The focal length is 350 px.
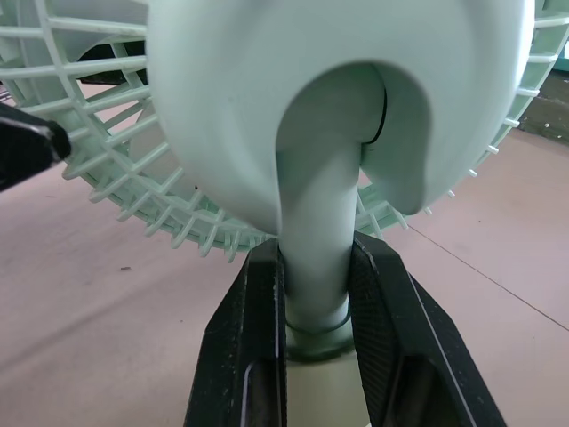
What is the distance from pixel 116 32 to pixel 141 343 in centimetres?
17.2

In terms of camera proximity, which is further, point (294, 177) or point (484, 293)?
point (484, 293)

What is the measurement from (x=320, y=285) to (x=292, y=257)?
0.034 feet

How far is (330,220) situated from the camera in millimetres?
72

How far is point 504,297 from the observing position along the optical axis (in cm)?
21.1

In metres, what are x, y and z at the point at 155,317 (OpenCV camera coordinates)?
(-0.076, 0.060, 0.206)

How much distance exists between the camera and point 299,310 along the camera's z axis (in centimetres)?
8.7

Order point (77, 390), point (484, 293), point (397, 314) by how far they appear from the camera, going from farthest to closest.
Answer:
point (484, 293), point (77, 390), point (397, 314)

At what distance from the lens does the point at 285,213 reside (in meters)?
0.071

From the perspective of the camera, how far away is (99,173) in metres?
0.081

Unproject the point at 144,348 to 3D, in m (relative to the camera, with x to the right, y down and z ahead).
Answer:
(-0.077, 0.074, 0.192)

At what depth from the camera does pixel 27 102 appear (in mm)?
76

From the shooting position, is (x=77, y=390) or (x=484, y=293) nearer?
(x=77, y=390)

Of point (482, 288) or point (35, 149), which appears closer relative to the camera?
point (35, 149)

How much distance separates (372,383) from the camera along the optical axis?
0.069m

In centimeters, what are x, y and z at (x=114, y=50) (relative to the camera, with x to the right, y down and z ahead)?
(-3.8, -3.7, 7.6)

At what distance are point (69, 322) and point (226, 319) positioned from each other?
0.614ft

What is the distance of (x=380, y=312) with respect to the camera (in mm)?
64

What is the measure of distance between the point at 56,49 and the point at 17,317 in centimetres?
20.5

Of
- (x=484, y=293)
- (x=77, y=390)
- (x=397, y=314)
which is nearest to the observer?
(x=397, y=314)

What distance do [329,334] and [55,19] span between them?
0.302 ft

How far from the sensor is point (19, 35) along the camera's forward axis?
6.9 centimetres
